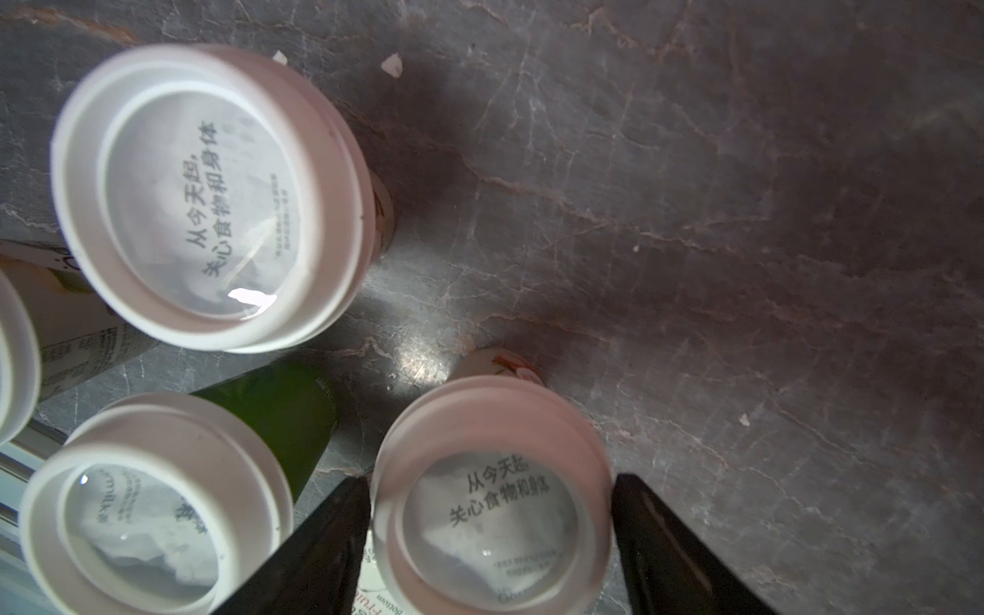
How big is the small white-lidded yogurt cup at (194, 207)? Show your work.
Actual size ≈ 6.9 cm
Opposite edges: (83, 271), (344, 121)
Apparent size = √((344 − 83)² + (271 − 121)²) = 301 px
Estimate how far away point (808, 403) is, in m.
0.163
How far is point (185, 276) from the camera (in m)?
0.092
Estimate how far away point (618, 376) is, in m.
0.164
